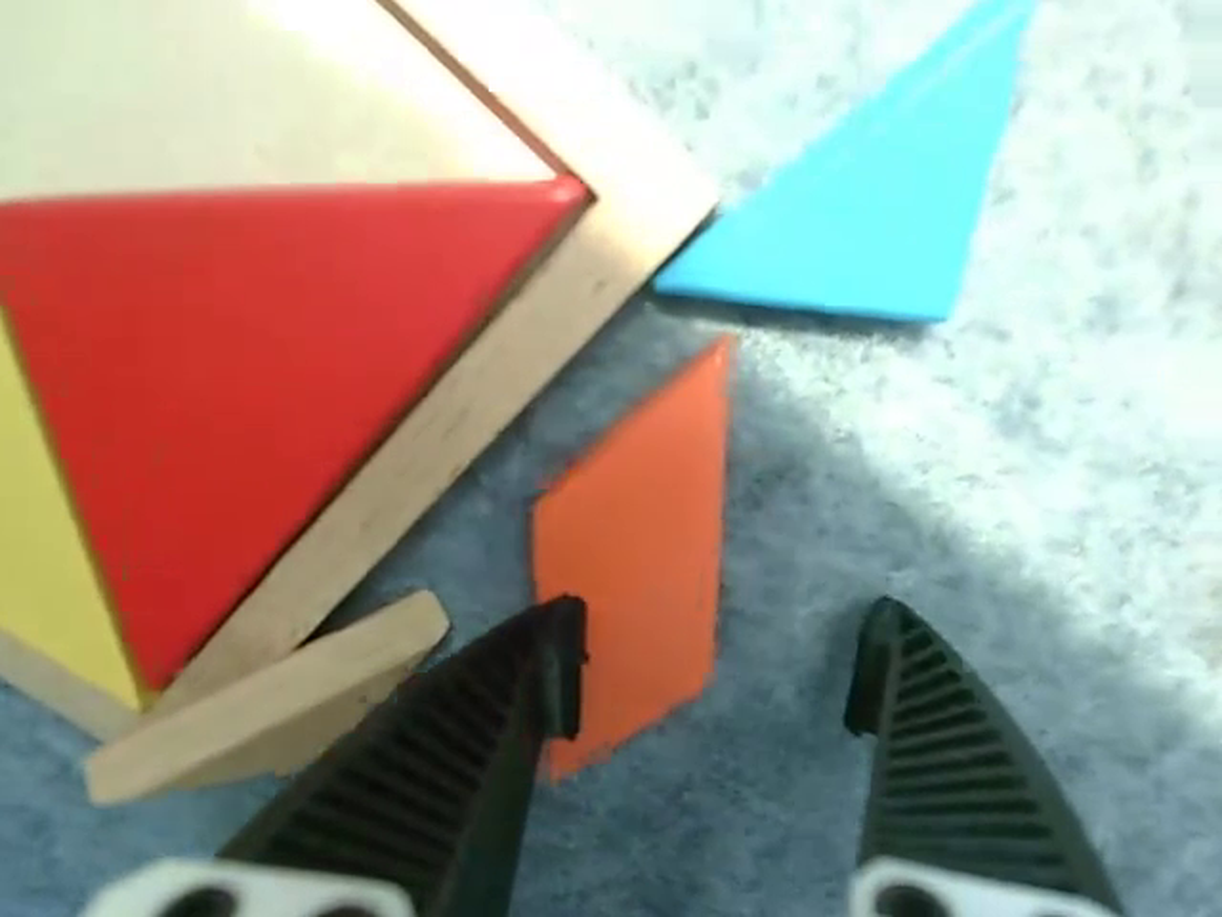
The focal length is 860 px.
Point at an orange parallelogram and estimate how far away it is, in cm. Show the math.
Pixel: (638, 547)
Edges: (527, 552), (720, 563)
Size in pixels = √((720 - 527)² + (563 - 552)²) = 193 px
Real size ≈ 2.7 cm
Depth = focal length · real size / size in pixels = 860 · 2.7 / 193 = 12.0 cm
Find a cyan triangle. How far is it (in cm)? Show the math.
Pixel: (879, 190)
Edges: (832, 129), (961, 287)
Size in pixels = √((961 - 832)² + (287 - 129)²) = 204 px
Real size ≈ 2.3 cm
Depth = focal length · real size / size in pixels = 860 · 2.3 / 204 = 9.7 cm
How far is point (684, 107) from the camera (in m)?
0.099
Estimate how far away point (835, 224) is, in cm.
9.5
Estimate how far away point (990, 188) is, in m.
0.102
